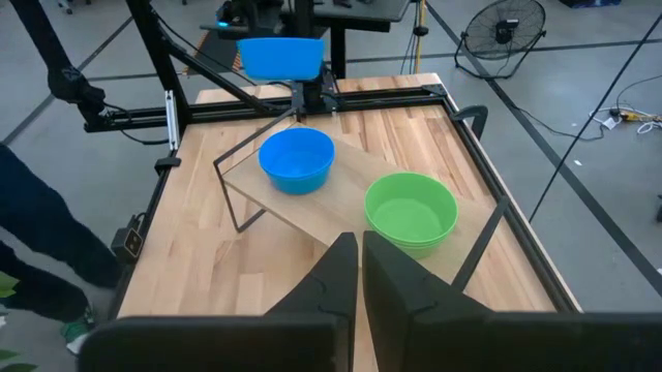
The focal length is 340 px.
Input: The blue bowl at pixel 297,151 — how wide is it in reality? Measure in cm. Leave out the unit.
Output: 11.7
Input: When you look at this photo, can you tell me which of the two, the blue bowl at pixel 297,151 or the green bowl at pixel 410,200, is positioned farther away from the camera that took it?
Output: blue bowl
